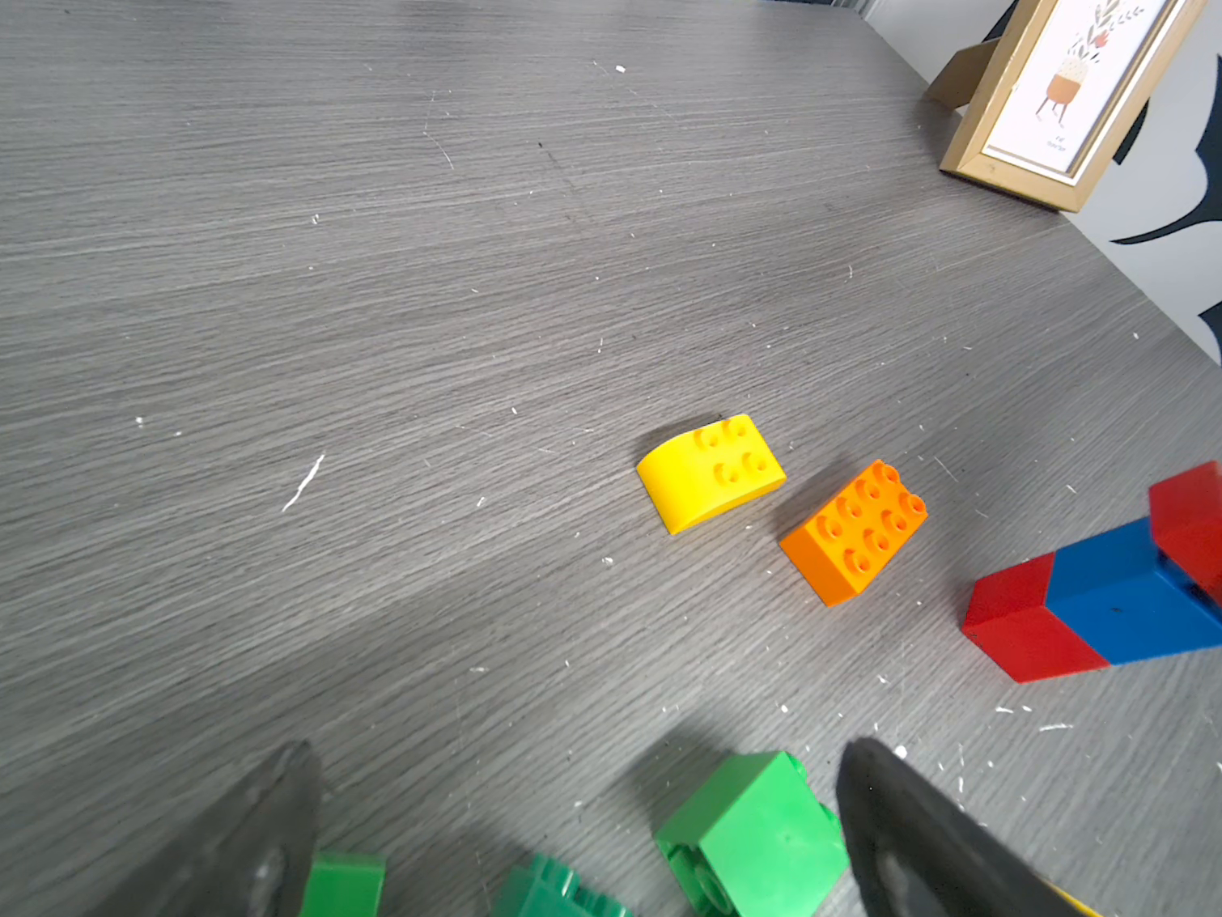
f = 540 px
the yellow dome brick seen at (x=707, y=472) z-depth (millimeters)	220
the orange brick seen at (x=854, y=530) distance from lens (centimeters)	22.5
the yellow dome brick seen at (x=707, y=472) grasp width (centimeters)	3.4
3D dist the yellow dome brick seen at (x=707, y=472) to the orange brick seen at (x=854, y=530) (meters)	0.067
